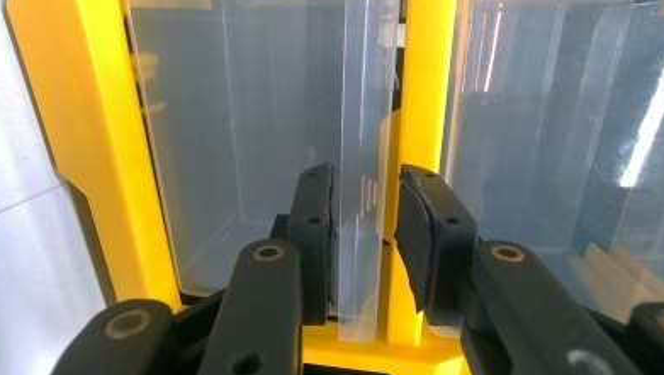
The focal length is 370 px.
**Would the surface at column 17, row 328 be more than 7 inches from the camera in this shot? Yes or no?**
No

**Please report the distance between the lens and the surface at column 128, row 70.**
0.113 meters

